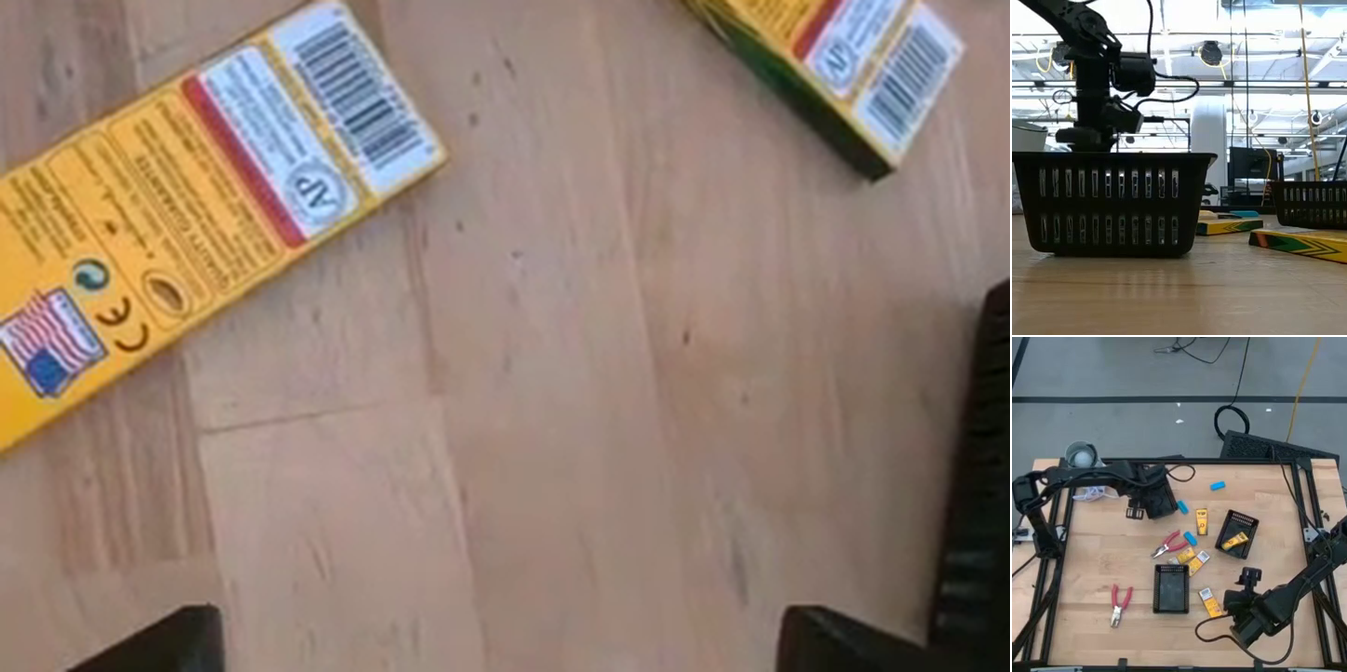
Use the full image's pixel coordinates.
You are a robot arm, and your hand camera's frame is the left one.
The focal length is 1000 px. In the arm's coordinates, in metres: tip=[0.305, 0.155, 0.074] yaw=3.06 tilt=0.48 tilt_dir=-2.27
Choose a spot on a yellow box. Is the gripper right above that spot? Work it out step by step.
Yellow box: pixel (144, 213)
Going straight down, the gripper lands at: (344, 582)
Offset right in the picture ~ -0.037 m
Offset up in the picture ~ 0.063 m
Picture right, in the arm's axes = (cos(yaw), sin(yaw)) = (cos(3.06), sin(3.06)) = (-0.997, 0.082)
Picture up, in the arm's axes = (-sin(yaw), cos(yaw)) = (-0.082, -0.997)
Move = offset right * picture right + offset up * picture up = -0.037 * (-0.997, 0.082) + 0.063 * (-0.082, -0.997) = (0.032, -0.066) m
Goal = tip + move = (0.305, 0.155) + (0.032, -0.066) = (0.337, 0.089) m
Distance to move = sqrt(0.032**2 + (-0.066)**2) = 0.073 m
Lined up (within 0.02 m)? 0.073 >= 0.02, so no
